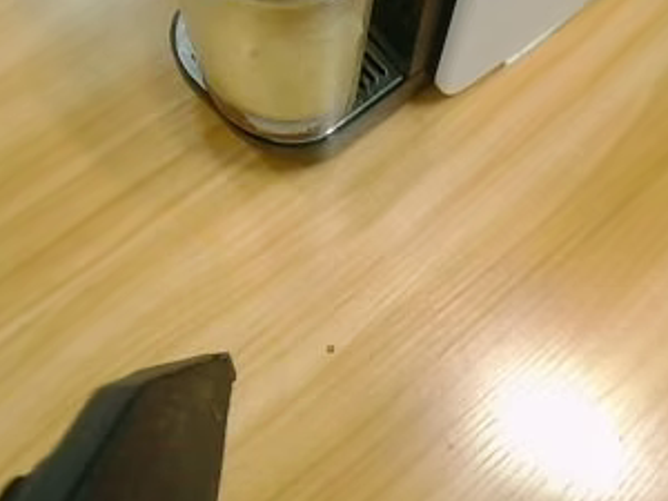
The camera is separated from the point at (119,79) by 340 mm.
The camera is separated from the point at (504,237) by 324 mm.
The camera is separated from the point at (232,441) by 278 mm.
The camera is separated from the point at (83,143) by 326 mm.
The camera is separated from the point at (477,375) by 296 mm.
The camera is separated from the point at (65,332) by 293 mm.
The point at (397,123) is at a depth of 343 mm.
